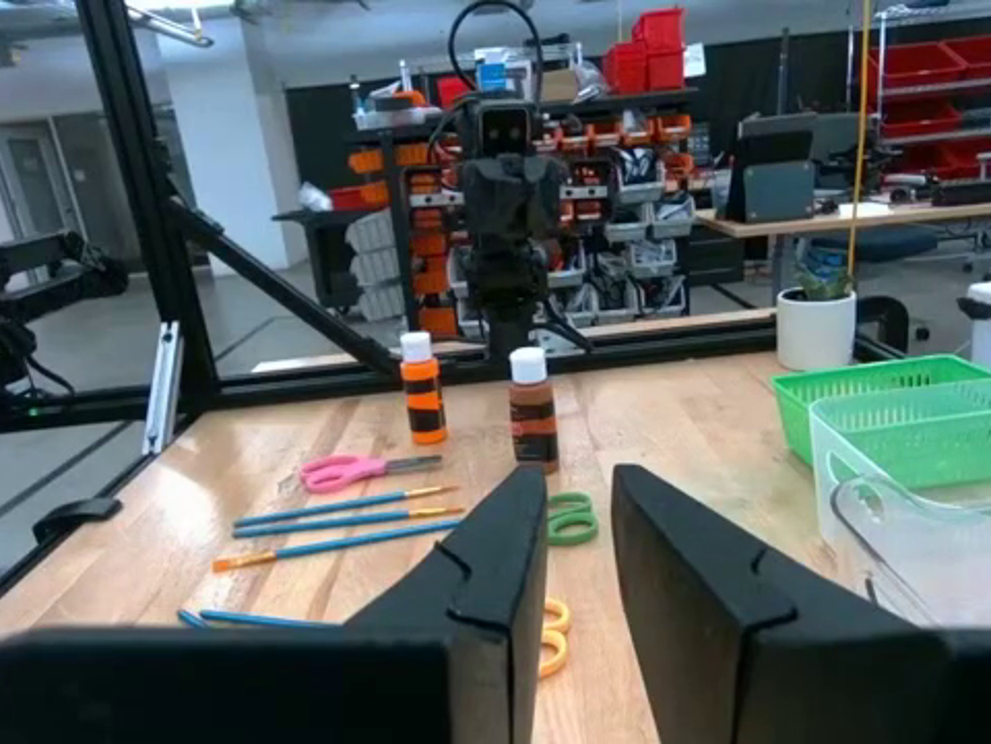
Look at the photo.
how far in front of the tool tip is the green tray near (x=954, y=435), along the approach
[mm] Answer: Along the gripper's pointing direction, the green tray near (x=954, y=435) lies ahead of the fingertips by 281 mm.
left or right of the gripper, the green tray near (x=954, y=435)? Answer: Relative to the end effector, the green tray near (x=954, y=435) falls on the right.
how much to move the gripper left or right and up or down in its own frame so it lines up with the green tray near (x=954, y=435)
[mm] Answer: In the gripper frame, pointing the fingers straight at the green tray near (x=954, y=435) calls for a shift of 267 mm right and 126 mm down.
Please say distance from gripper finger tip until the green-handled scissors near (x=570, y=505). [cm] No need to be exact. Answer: Straight-line range from the fingertips to the green-handled scissors near (x=570, y=505): 37 cm.
